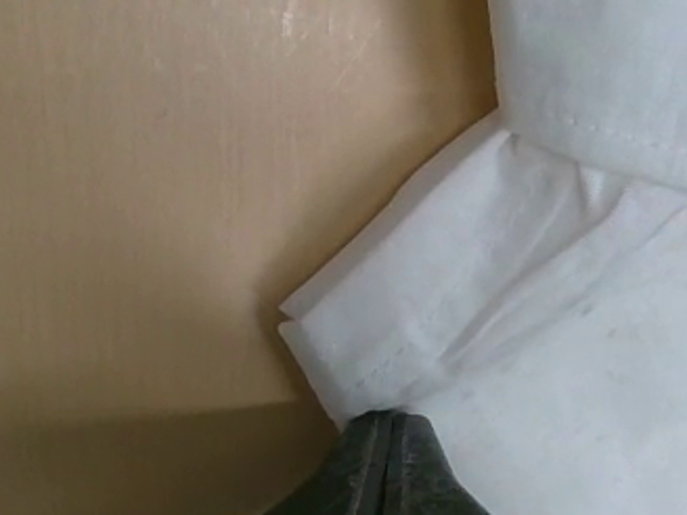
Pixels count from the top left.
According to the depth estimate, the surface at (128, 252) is 0.124 m from the camera.
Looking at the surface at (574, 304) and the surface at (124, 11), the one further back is the surface at (574, 304).
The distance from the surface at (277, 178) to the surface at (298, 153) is 0.005 m.
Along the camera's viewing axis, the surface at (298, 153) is 0.132 m out.
